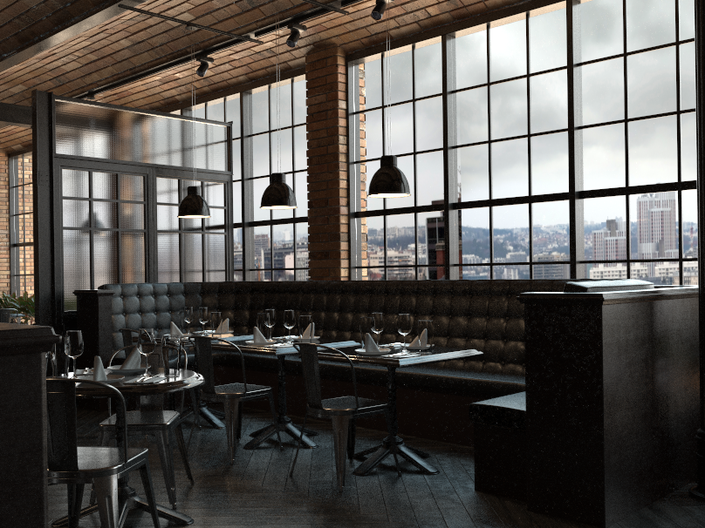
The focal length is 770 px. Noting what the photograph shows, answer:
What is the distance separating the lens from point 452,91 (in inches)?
279

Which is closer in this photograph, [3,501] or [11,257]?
[3,501]

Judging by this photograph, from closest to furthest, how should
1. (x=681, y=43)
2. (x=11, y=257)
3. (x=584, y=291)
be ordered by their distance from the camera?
(x=584, y=291) → (x=681, y=43) → (x=11, y=257)

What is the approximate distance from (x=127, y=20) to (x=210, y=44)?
2.60 ft

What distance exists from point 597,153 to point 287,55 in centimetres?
363

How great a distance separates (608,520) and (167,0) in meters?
5.42

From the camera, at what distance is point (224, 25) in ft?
23.3

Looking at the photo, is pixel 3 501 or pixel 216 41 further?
pixel 216 41

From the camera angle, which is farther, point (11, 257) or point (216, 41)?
point (11, 257)

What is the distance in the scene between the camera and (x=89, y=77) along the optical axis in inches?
349

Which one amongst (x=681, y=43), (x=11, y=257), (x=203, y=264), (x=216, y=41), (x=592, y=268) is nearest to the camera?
(x=681, y=43)

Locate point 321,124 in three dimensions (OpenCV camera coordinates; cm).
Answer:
(-32, -144, 798)

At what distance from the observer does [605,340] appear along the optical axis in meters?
3.84

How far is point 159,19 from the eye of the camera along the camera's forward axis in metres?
7.25

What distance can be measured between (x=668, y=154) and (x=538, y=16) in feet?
5.39

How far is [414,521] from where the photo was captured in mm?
3931

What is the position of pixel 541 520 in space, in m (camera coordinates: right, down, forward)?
(0.96, 1.30, 3.93)

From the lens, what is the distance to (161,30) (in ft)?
24.5

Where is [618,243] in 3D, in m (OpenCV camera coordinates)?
(2.05, -0.16, 6.04)

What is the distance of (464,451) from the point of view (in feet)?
17.9

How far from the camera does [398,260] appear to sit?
7.55 metres

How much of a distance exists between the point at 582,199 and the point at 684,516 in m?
2.88

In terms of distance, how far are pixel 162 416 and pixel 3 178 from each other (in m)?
10.7
